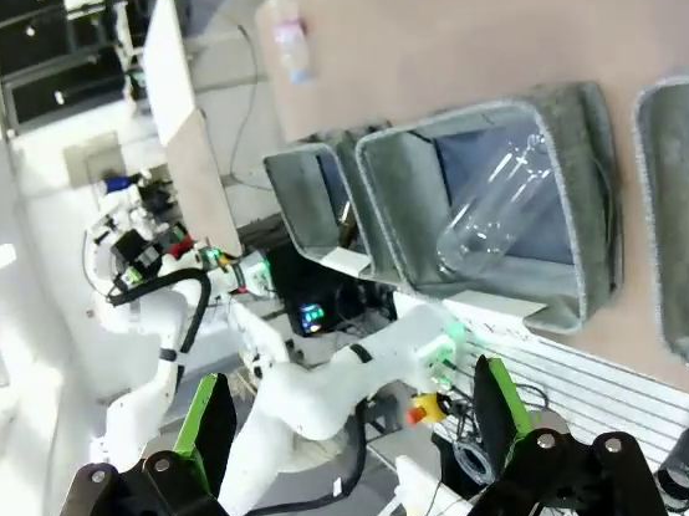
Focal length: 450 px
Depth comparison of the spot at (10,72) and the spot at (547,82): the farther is the spot at (10,72).
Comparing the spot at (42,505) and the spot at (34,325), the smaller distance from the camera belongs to the spot at (42,505).
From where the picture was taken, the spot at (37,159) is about 424 cm away.
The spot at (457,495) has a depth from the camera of 100 cm.
